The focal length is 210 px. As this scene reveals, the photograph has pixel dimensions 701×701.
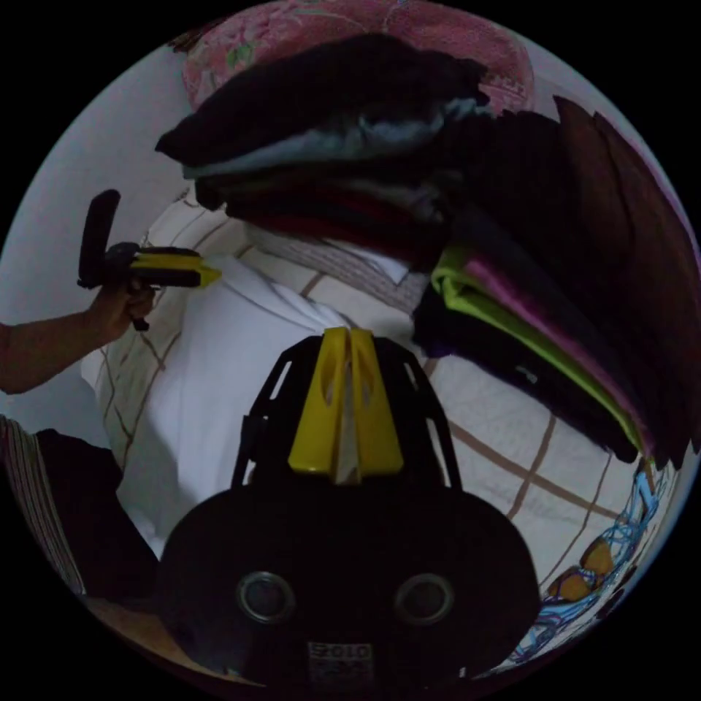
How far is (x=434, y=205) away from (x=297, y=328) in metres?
0.250

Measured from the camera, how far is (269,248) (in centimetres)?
36.3

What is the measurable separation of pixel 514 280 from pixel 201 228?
2.845ft

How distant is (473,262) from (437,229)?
0.185 ft

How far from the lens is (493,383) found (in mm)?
254

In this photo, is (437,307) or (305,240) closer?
(437,307)

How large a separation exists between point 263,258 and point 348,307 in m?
0.243

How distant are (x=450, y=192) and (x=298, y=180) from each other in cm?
14.5

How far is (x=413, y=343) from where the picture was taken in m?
0.287

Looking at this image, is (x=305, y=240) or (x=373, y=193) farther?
(x=305, y=240)

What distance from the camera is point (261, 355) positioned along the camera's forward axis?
0.308 m

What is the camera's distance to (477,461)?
0.743 feet

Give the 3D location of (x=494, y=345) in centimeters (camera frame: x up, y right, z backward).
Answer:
(1.3, 14.8, -18.2)

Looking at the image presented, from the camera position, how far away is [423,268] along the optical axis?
9.44 inches

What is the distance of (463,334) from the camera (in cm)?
20.2

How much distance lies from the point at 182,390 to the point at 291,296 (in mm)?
281

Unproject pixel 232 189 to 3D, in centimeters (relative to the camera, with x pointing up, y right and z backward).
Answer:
(23.5, -16.7, -19.8)

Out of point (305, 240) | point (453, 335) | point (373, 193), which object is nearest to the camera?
point (373, 193)

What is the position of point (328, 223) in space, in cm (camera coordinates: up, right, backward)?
(16.3, -2.8, -21.5)

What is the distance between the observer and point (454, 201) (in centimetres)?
11.4

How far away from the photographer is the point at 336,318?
1.015 ft

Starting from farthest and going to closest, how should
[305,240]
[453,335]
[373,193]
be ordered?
[305,240] > [453,335] > [373,193]
